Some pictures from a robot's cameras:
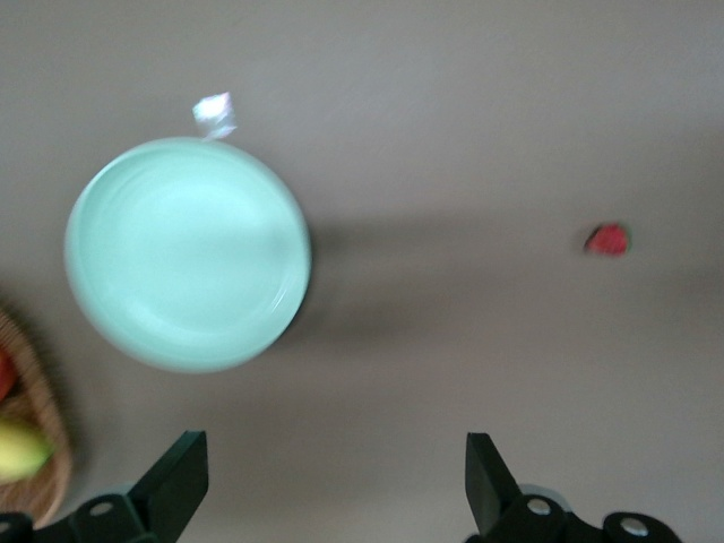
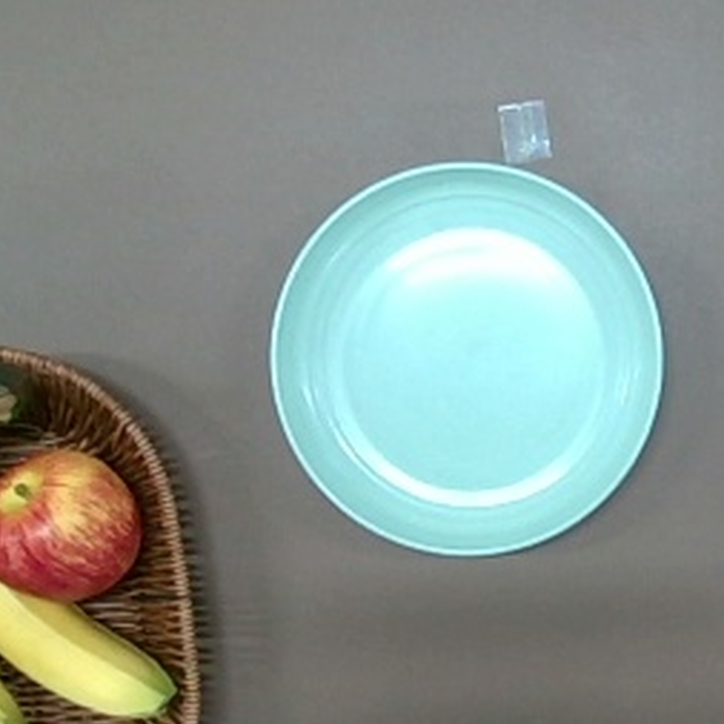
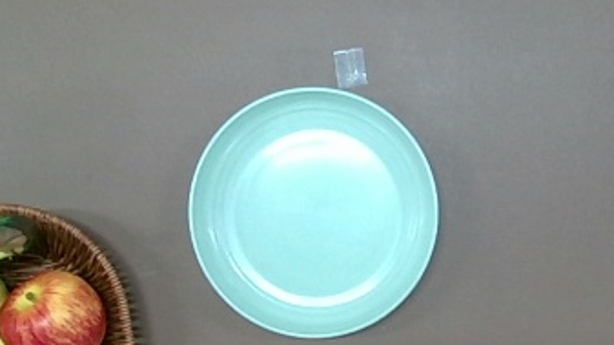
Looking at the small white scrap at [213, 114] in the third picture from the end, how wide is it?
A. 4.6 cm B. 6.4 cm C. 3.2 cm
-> C
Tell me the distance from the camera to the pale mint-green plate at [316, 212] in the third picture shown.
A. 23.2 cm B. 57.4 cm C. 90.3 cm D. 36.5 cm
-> B
